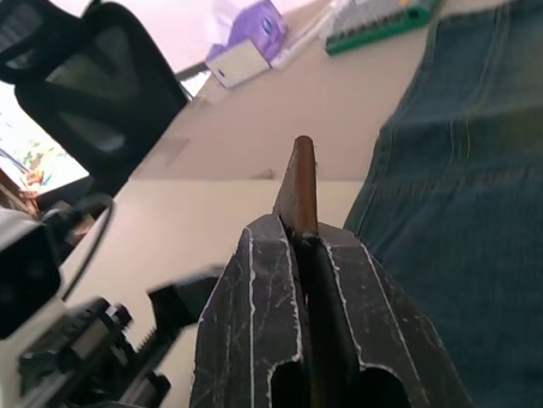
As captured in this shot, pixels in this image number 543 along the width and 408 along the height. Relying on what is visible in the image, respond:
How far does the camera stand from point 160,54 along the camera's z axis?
93.3 centimetres

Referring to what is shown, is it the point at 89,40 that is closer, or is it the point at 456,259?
the point at 456,259

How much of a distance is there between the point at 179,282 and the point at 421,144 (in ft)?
0.724

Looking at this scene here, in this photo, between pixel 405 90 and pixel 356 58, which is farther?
pixel 356 58

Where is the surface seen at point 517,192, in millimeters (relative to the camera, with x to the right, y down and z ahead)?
(149, -7, 286)

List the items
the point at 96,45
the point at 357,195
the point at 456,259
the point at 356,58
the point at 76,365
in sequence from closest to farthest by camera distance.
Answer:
the point at 76,365, the point at 456,259, the point at 357,195, the point at 356,58, the point at 96,45

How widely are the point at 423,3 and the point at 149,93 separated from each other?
67.0cm

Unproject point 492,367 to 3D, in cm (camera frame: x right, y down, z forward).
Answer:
(11.1, 8.2, 24.1)

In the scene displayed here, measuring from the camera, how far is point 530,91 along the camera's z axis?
337 mm

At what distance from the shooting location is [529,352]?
23.3 cm

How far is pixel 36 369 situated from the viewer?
19.6 cm

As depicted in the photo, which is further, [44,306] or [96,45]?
[96,45]

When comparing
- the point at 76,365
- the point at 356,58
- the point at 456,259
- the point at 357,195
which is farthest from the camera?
the point at 356,58

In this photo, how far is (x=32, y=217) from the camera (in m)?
0.207

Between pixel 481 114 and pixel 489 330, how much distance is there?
16.7 centimetres

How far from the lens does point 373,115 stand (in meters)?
0.452

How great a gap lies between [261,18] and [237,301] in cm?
71.6

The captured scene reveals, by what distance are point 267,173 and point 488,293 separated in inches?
11.01

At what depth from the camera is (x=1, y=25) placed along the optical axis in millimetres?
1003

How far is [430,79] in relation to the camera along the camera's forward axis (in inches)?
16.62

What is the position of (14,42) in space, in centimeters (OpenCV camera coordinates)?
(-58.5, -36.7, 102.7)

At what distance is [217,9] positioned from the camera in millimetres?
732

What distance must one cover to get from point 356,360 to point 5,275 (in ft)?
0.571
